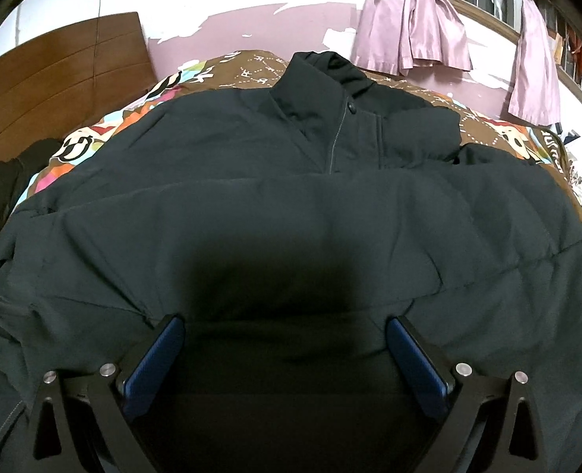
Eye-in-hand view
The point at 156,253 sits 10.7 centimetres from the camera.
The point at 162,242 sits 10.8 centimetres from the camera.
The point at 332,333 sits 10.3 centimetres from the camera.
The point at 414,268 sits 11.2 centimetres from the camera.
The point at 354,325 sits 10.5 centimetres from the camera.
